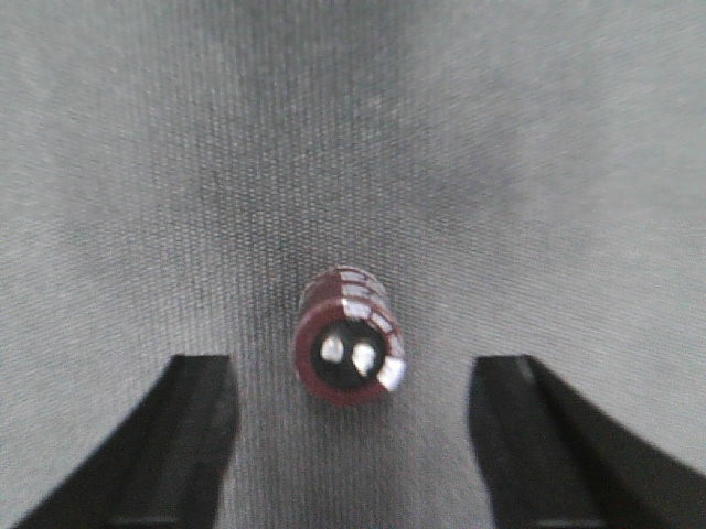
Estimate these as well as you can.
Seen from the camera, the cylindrical capacitor near x=349, y=353 lies at a depth of 4.8 inches.
From the image, the width of the cylindrical capacitor near x=349, y=353 is estimated at 1.0 inches.
